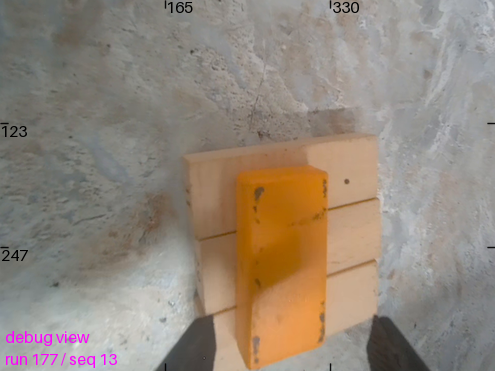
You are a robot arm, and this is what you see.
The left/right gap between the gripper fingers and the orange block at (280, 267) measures 0.3cm left.
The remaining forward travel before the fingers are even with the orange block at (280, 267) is 2.0cm.
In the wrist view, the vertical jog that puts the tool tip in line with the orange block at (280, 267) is 0.4cm up.
